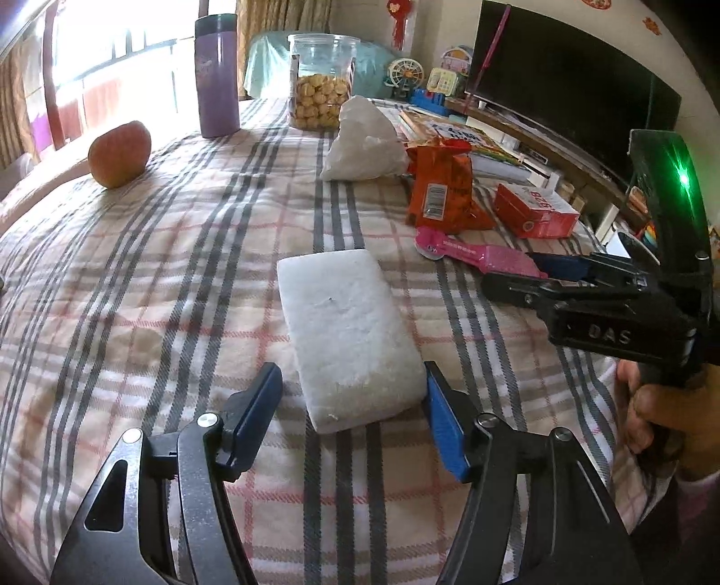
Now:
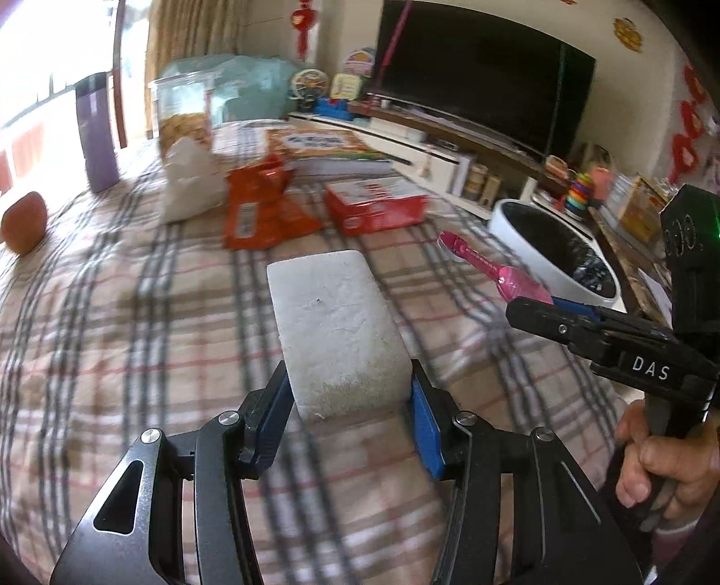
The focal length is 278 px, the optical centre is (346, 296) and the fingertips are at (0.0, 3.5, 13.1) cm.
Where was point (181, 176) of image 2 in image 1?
[366, 134]
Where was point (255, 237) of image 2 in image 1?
[444, 220]
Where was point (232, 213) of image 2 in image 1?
[418, 190]
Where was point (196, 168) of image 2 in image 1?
[378, 130]
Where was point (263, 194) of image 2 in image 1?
[452, 178]
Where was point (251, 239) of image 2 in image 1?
[441, 222]
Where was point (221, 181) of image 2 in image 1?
[403, 151]
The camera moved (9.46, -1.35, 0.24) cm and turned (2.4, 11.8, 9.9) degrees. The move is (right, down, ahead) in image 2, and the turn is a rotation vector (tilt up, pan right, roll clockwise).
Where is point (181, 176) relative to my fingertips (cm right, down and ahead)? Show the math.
In image 1: (366, 134)
Lens distortion: too large to triangulate
Depth ≈ 19.5 cm
Right of the camera ≈ -14.4 cm
Down from the camera ≈ -10.5 cm
Offset = (right, down, depth) − fingertips = (-14.4, -10.5, 19.5) − (0.0, 3.5, 13.1) = (-14.4, -14.0, 6.4) cm
Would closing now pinch that exact spot? no
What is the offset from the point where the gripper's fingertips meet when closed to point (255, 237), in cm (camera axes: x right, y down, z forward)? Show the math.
In image 1: (444, 220)
Lens distortion: too large to triangulate
Depth ≈ 20.2 cm
Right of the camera ≈ -7.0 cm
Down from the camera ≈ -4.6 cm
Offset = (right, down, depth) − fingertips = (-7.0, -4.6, 20.2) − (0.0, 3.5, 13.1) = (-7.0, -8.1, 7.1) cm
Would closing now pinch that exact spot? no
